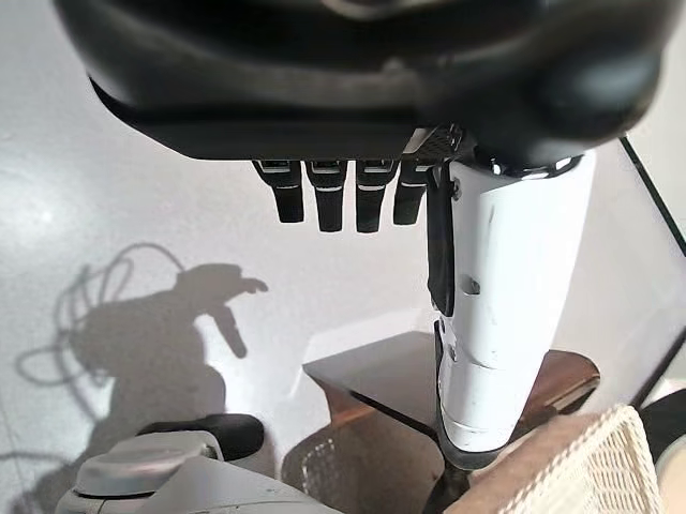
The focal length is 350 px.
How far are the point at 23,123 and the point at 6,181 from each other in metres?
0.104

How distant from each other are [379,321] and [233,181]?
1.355 feet

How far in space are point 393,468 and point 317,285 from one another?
37.9cm

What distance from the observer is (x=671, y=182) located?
1347 millimetres

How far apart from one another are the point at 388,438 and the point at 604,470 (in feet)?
1.261

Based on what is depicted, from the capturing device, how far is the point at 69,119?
0.586 m

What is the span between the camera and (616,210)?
128.3 cm

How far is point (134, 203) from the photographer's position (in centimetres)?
59.5

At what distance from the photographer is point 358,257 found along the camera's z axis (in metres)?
0.751

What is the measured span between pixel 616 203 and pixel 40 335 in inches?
66.06

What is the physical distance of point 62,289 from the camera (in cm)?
52.4

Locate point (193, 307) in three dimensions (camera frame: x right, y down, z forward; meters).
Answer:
(-0.270, 0.094, 0.592)

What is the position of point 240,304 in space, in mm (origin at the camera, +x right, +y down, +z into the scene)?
(-200, 93, 623)

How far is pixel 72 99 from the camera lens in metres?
0.597

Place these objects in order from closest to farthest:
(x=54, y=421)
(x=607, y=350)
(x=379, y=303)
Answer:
(x=54, y=421) < (x=379, y=303) < (x=607, y=350)

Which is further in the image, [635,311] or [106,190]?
[635,311]

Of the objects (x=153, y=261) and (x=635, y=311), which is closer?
(x=153, y=261)

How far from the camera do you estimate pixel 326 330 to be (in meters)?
0.678

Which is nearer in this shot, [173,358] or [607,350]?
[173,358]

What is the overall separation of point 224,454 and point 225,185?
0.470 m

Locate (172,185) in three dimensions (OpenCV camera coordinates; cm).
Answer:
(-32.6, -12.2, 62.9)

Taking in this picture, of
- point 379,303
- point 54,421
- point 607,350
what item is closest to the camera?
point 54,421

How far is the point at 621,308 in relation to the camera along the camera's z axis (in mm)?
1179
